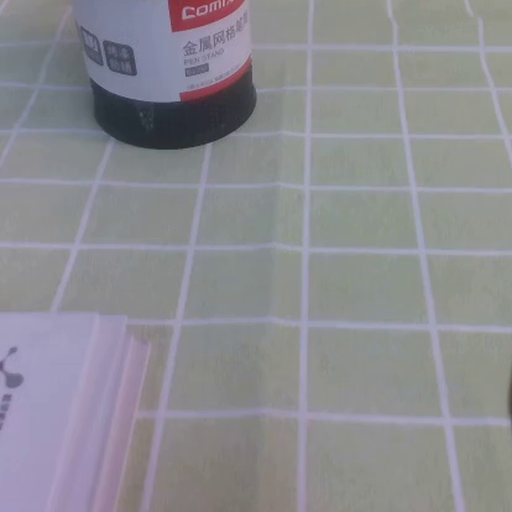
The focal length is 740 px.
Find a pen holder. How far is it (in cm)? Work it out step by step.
Location: (161, 5)
Edges: (79, 34), (248, 29)
Size in pixels = sqrt((248 - 79)^2 + (34 - 29)^2) = 169 px
True size ≈ 7.5 cm
Depth = focal length * true size / size in pixels = 740 * 7.5 / 169 = 32.8 cm
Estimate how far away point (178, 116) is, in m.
0.34
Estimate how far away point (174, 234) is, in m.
0.31
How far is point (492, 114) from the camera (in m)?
0.37
